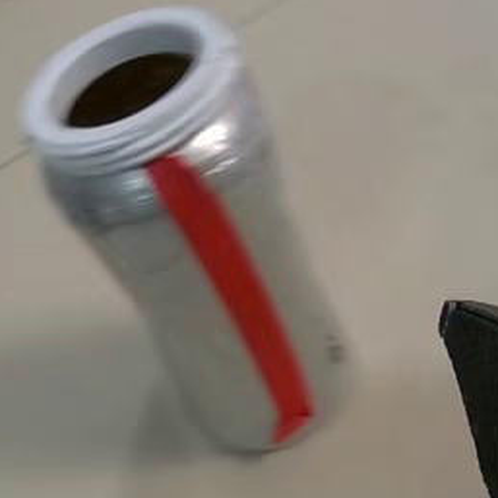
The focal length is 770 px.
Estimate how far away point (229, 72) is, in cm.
15.2
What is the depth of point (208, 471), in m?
0.206
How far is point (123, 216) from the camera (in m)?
0.155
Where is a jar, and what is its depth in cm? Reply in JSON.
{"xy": [186, 250], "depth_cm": 15.9}
